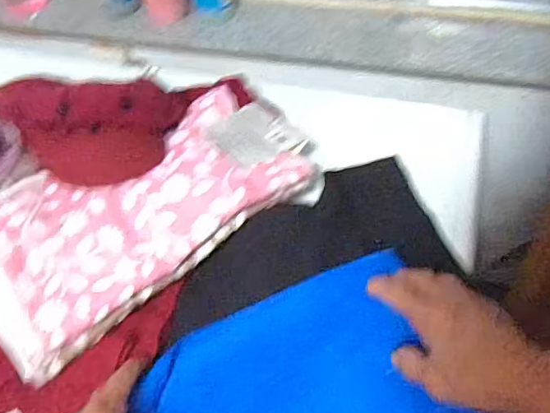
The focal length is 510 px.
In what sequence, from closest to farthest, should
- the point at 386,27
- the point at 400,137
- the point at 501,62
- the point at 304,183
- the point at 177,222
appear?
the point at 177,222, the point at 304,183, the point at 400,137, the point at 501,62, the point at 386,27

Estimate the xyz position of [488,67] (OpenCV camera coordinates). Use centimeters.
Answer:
(30.0, -19.5, 70.4)

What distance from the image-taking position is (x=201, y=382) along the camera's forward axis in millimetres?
406

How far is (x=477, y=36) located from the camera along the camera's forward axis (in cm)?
74.4

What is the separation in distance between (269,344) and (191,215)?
0.139 meters

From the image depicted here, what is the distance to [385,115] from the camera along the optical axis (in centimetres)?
63.8

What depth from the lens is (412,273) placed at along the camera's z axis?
1.337ft

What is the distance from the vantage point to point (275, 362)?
0.426 metres

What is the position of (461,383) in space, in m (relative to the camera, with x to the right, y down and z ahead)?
(0.123, 0.116, 0.334)

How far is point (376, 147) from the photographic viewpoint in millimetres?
609

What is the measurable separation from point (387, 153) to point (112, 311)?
1.163ft

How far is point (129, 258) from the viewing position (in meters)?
0.456

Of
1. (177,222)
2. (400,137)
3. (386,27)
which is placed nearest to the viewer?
(177,222)

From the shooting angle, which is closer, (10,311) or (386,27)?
(10,311)

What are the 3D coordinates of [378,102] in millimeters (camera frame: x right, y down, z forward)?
(136, -136, 659)

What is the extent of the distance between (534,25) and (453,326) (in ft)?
1.888

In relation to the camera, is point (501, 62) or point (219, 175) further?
point (501, 62)

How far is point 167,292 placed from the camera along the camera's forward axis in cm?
46.7

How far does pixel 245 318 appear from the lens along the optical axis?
432 mm

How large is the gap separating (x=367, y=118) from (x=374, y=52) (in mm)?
167

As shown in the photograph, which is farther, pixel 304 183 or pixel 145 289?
pixel 304 183

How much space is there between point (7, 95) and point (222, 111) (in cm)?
22.1

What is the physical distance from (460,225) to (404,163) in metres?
0.100
